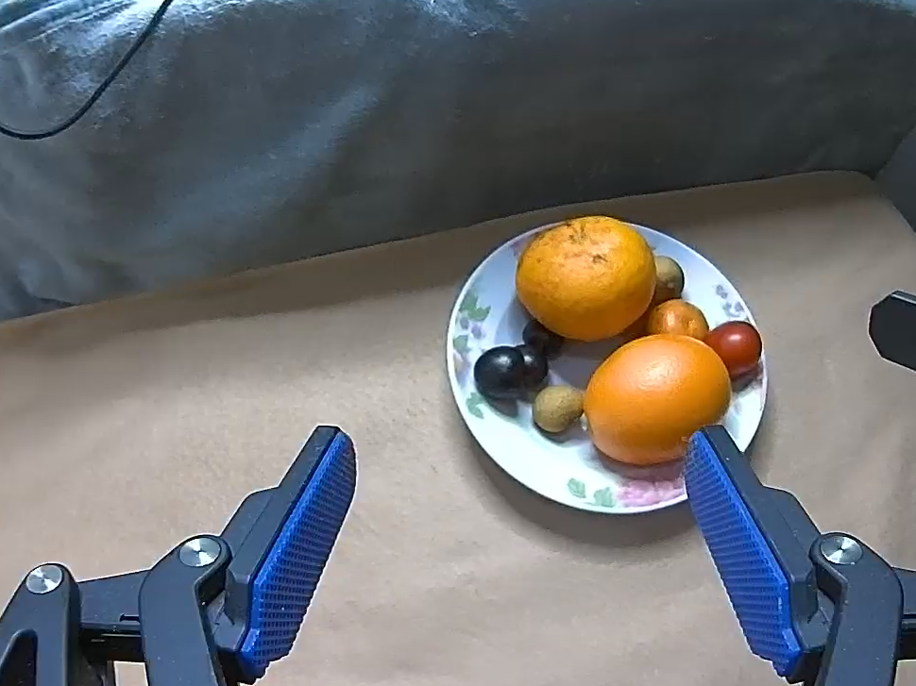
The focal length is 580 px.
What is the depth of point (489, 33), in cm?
24.3
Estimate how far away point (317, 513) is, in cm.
9.1
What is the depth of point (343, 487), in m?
0.106
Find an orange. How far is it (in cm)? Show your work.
Location: (654, 390)
Edges: (599, 449), (708, 346)
Size in the image = sqrt((708 - 599)^2 + (449 - 346)^2) = 150 px
True size: about 7.1 cm
Depth = focal length * true size / size in the image = 580 * 7.1 / 150 = 27.5 cm
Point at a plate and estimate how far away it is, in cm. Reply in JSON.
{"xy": [560, 466], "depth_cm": 27.3}
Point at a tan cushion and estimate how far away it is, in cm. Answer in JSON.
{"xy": [523, 676], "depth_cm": 22.5}
